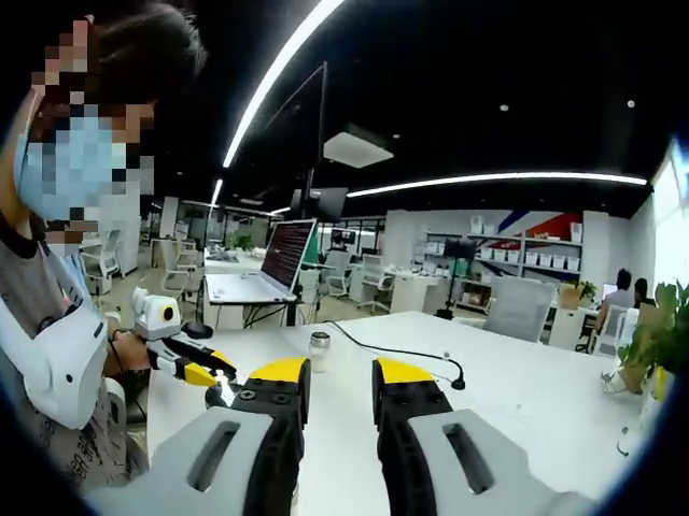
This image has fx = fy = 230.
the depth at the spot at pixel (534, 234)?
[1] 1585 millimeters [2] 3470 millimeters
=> [2] 3470 millimeters
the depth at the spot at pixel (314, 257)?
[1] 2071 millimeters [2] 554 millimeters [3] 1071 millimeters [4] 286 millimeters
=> [1] 2071 millimeters
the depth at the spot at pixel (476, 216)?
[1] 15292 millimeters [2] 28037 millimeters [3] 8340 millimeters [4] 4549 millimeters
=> [4] 4549 millimeters
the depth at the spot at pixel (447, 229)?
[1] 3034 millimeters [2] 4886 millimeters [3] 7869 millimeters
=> [2] 4886 millimeters
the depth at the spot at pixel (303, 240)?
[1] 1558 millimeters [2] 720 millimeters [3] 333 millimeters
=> [2] 720 millimeters
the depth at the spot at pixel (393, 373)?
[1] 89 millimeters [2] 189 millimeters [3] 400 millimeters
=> [1] 89 millimeters
